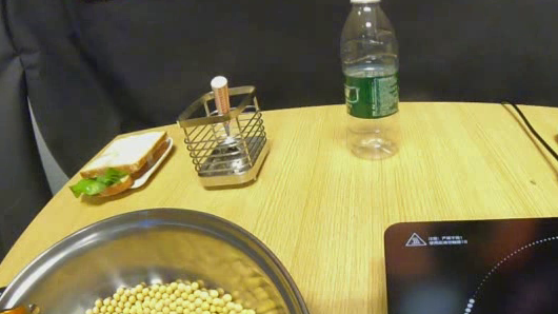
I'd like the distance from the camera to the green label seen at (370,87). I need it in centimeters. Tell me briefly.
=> Roughly 34.1 centimeters from the viewpoint.
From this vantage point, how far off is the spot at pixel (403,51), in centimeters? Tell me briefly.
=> 54.0 centimeters from the camera.
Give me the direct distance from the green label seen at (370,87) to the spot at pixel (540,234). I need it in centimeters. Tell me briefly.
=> About 23.3 centimeters apart.
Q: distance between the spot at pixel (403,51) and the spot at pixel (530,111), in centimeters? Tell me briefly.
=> Somewhere around 24.8 centimeters.
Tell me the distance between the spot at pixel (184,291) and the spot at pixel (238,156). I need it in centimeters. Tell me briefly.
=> 19.8 centimeters
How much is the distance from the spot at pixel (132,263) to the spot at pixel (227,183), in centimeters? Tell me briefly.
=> About 17.6 centimeters, straight-line.
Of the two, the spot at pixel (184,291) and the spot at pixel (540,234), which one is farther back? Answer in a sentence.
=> It would be the spot at pixel (184,291).
